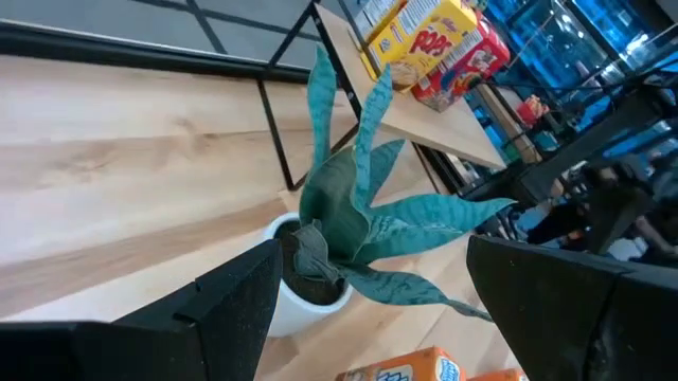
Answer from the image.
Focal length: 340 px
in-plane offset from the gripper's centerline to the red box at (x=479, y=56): 161 millimeters right / 70 millimeters up
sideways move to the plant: 4 millimeters left
